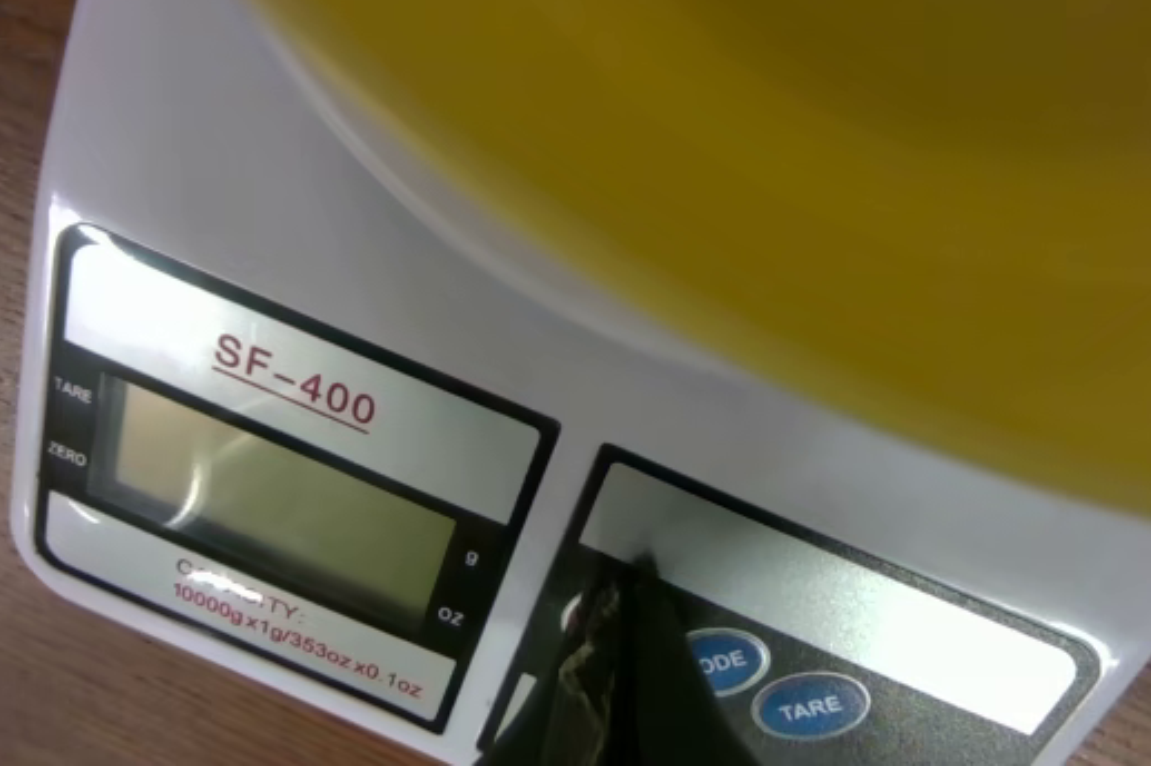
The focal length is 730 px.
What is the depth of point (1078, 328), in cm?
8.7
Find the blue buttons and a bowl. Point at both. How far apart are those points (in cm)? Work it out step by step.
Blue buttons: pixel (813, 702), depth ~ 9.7 cm
Bowl: pixel (862, 165), depth ~ 9.1 cm
Offset in the image plane ~ 7.1 cm
Depth offset = 9.7 - 9.1 = 0.6 cm
Distance = sqrt(offset in the image plane**2 + depth offset**2) = sqrt(7.1**2 + 0.6**2) = 7.1 cm
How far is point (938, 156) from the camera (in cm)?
9.2
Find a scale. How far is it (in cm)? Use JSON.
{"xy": [217, 165], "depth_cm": 8.7}
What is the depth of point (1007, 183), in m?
0.091
